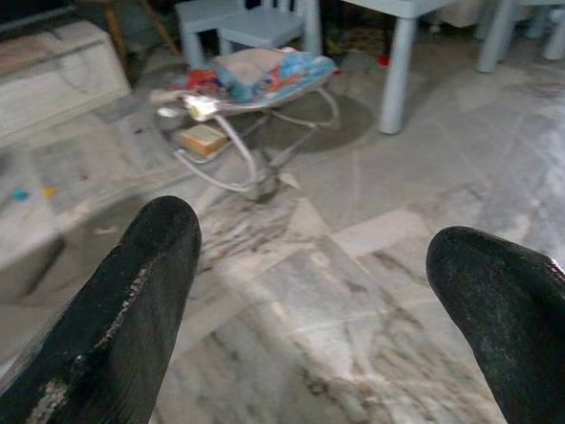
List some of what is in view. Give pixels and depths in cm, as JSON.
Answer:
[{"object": "baby bouncer", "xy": [243, 89], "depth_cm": 140.4}]

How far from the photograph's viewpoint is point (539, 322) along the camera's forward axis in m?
0.07

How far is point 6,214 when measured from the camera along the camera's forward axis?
50.36 inches

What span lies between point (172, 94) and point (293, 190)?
499 mm

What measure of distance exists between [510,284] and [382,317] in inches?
36.83

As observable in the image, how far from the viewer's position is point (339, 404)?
2.721 feet

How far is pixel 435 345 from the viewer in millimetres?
897

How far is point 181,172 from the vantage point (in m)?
1.37

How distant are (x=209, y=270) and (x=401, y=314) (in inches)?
20.47

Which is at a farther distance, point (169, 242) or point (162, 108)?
point (162, 108)

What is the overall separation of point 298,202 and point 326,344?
1.545 ft

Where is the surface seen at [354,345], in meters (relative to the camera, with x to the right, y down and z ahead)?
(0.170, 0.318, 0.907)

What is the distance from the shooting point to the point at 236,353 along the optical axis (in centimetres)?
91.5

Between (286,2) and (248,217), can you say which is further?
(286,2)

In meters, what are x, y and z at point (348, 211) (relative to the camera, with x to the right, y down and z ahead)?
(0.204, -0.001, 1.194)

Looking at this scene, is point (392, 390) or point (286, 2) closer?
point (392, 390)

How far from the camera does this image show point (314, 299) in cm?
99.5

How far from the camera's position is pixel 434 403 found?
0.82 metres
